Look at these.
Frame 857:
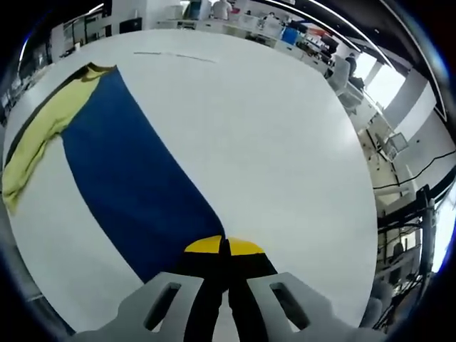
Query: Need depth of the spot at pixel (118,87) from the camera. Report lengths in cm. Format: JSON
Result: {"answer_cm": 19.9}
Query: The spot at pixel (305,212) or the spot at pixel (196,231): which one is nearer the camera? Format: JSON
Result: {"answer": "spot at pixel (196,231)"}
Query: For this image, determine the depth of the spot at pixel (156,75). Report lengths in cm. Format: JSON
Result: {"answer_cm": 23.3}
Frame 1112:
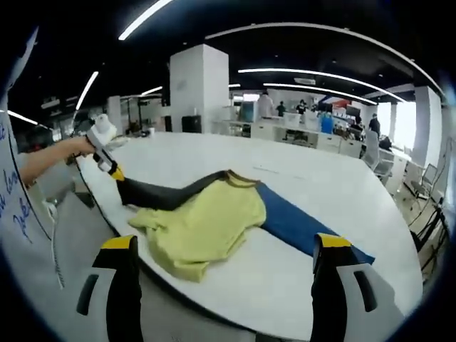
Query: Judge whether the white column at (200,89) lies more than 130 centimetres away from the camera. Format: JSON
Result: {"answer": true}
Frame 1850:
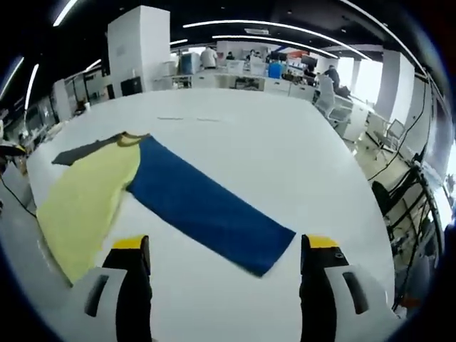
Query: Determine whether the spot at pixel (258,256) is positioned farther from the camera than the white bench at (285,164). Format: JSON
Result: {"answer": false}
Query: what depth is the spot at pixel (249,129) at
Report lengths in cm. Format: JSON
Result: {"answer_cm": 45.2}
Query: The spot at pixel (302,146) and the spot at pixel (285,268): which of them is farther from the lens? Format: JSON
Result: {"answer": "spot at pixel (302,146)"}
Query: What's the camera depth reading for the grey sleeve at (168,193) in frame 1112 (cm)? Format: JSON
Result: {"answer_cm": 41.3}
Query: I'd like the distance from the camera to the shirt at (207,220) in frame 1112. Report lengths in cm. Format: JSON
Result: {"answer_cm": 36.2}
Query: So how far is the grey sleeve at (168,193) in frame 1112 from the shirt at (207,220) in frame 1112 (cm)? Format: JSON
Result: {"answer_cm": 14.4}
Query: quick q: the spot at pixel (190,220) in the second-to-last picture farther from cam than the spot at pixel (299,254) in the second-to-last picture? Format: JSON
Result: {"answer": true}
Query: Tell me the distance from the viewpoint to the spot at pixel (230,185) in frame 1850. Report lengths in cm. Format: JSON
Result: {"answer_cm": 27.6}
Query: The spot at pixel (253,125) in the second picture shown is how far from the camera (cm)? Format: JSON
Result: {"answer_cm": 250.0}
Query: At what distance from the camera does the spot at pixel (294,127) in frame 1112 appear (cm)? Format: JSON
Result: {"answer_cm": 224.8}
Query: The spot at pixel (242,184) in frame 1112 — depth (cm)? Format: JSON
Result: {"answer_cm": 52.8}
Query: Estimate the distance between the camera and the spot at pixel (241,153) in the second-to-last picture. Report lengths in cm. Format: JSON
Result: {"answer_cm": 88.5}
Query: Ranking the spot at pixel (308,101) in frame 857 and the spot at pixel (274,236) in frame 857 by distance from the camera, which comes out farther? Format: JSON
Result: {"answer": "spot at pixel (308,101) in frame 857"}
